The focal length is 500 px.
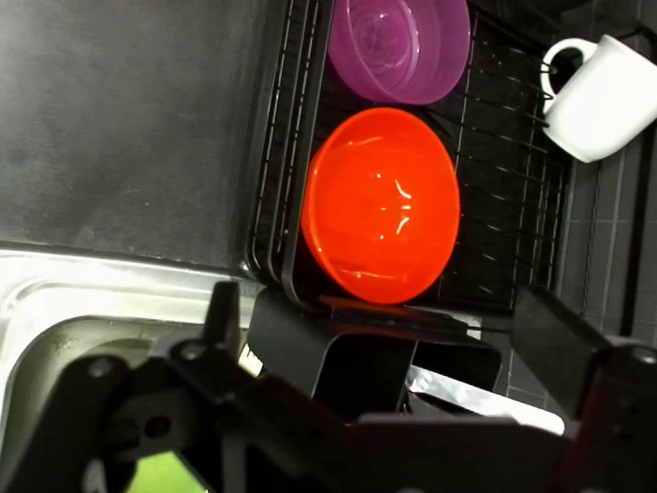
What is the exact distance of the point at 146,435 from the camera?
4.23 inches

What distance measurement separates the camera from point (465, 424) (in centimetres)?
9.7

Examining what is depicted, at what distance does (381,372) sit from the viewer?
33.9 cm

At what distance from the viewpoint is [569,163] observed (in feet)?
1.91

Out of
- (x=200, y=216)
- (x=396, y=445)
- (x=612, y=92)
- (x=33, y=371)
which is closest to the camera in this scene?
(x=396, y=445)

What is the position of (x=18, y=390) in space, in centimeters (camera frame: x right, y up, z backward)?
(-20.5, -9.6, -31.6)

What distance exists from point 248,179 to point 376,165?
0.337ft

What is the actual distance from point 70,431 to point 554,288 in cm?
56.8

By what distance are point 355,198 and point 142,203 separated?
0.16 m

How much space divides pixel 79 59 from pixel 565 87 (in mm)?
450

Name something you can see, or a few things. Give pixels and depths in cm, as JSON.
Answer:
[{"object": "tilted white mug", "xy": [614, 98], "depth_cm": 48.9}, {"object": "black dish rack", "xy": [493, 226], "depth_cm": 51.1}, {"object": "caddy", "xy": [291, 344], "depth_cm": 30.1}, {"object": "red bowl", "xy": [382, 205], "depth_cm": 40.8}, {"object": "silvery utensil", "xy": [484, 399], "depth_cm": 35.0}, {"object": "purple bowl", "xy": [405, 51], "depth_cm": 42.5}]

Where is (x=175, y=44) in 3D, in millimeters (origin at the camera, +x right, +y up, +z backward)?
(-114, 151, -365)

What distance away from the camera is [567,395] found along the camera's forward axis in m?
0.14

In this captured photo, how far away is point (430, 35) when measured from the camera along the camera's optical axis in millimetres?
424

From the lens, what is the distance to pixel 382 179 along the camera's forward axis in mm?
401

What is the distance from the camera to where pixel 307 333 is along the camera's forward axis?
0.945ft

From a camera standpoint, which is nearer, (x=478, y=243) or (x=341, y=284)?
(x=341, y=284)

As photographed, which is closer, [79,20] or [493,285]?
[79,20]
